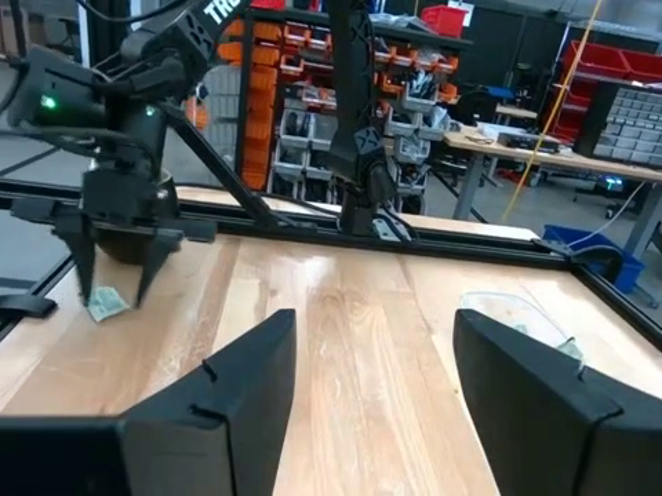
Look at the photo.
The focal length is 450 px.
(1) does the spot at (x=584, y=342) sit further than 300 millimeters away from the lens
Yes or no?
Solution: Yes.
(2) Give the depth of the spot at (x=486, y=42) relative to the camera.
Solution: Depth: 441.5 centimeters.
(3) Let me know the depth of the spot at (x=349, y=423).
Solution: 37.1 centimeters from the camera.
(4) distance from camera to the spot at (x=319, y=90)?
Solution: Depth: 218.7 centimeters.
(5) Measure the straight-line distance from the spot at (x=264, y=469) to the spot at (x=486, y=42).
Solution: My estimate is 505.6 centimeters.
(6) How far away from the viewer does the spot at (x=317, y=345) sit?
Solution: It's roughly 46.1 centimeters from the lens.
